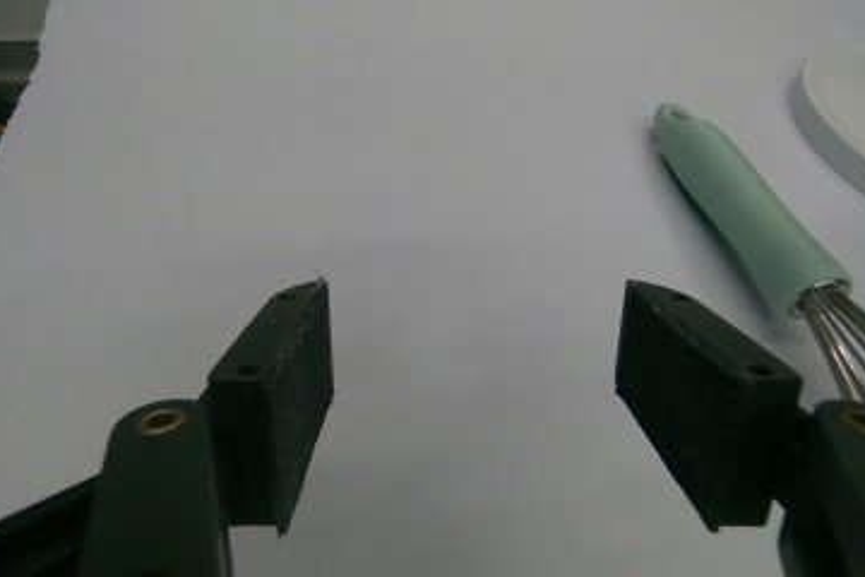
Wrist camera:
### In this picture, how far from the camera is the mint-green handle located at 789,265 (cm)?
I'd estimate 16.7 cm.

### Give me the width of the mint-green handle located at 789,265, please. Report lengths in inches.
Around 0.9 in, I'd say.

